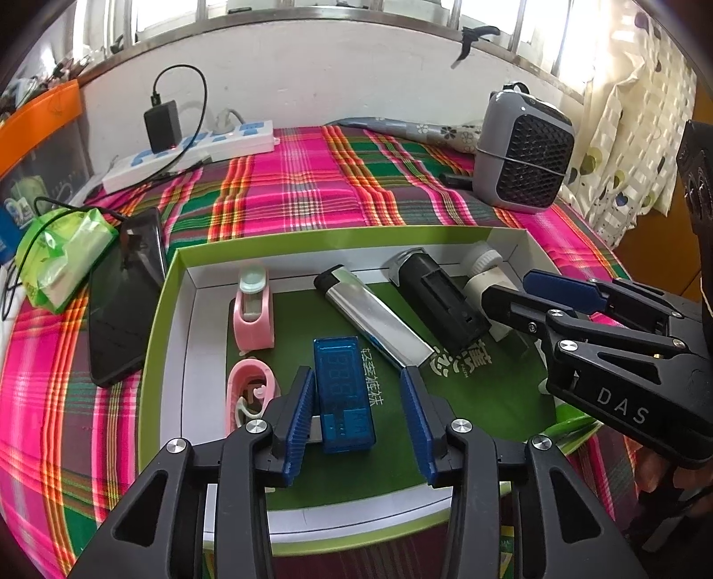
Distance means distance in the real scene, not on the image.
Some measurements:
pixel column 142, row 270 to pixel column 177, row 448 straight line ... 0.150 m
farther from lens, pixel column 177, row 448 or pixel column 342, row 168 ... Pixel column 342, row 168
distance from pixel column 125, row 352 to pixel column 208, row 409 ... 0.066 m
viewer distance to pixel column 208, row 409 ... 0.112 m
